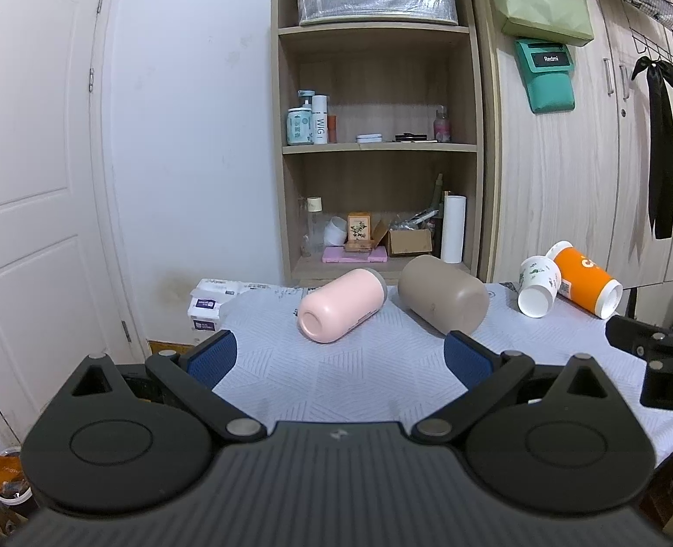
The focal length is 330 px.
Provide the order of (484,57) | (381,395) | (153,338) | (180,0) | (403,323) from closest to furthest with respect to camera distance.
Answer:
1. (381,395)
2. (403,323)
3. (484,57)
4. (180,0)
5. (153,338)

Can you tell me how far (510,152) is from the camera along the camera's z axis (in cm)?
60.6

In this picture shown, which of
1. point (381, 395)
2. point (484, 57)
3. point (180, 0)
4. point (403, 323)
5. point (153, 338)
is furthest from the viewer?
point (153, 338)

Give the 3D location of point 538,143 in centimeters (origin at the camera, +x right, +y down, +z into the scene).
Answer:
(46.0, -28.8, 58.8)

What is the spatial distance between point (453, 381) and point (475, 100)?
645mm

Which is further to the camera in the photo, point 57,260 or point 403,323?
point 57,260

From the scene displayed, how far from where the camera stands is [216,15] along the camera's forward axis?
33.93 inches

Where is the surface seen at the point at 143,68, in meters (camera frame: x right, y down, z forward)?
(-0.779, -0.809, 0.931)

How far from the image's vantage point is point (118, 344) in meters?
1.20

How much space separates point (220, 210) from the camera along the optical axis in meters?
1.14

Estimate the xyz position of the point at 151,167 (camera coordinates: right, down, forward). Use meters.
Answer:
(-0.737, -0.413, 1.090)

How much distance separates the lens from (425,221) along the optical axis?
945mm

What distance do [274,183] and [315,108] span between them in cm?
42.2

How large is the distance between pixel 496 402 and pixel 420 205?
3.243 ft

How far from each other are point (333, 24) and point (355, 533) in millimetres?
824

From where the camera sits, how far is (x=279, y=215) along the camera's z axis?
76.9 centimetres

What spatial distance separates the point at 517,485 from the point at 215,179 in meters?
1.22

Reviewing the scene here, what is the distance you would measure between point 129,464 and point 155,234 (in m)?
1.36

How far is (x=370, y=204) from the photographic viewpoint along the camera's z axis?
1010 millimetres

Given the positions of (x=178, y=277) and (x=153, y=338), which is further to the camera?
(x=153, y=338)

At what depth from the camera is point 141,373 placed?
8.2cm

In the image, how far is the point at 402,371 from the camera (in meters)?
0.31

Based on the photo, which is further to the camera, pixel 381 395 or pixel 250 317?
pixel 250 317
